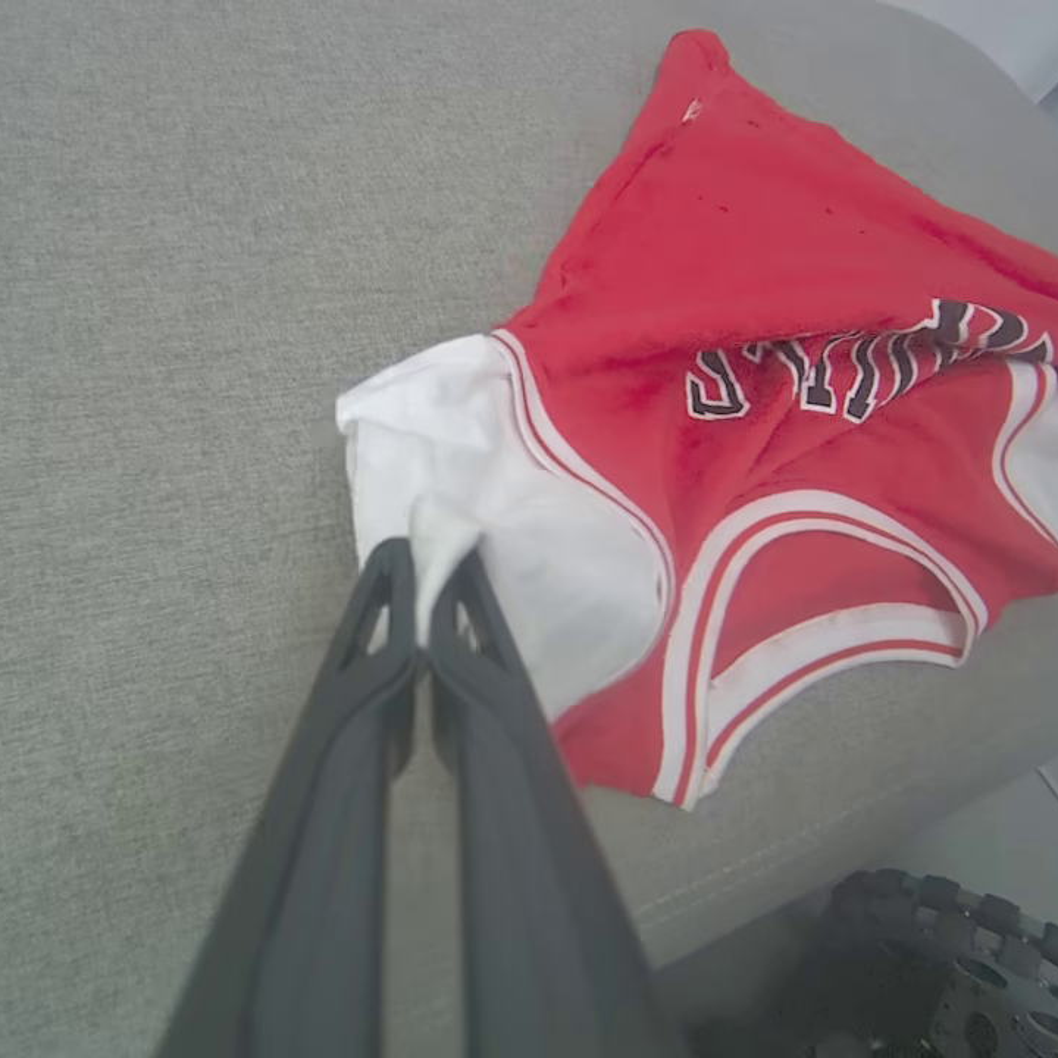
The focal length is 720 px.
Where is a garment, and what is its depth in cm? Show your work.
Location: (763, 453)
Endpoints: (574, 221), (973, 641)
Size in the image = sqrt((973 - 574)^2 + (641 - 221)^2) = 579 px
Physical size: about 22.5 cm
Distance = focal length * physical size / size in the image = 720 * 22.5 / 579 = 28.0 cm
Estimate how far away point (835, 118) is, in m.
0.405
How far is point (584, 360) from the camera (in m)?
0.243
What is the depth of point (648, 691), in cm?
22.0
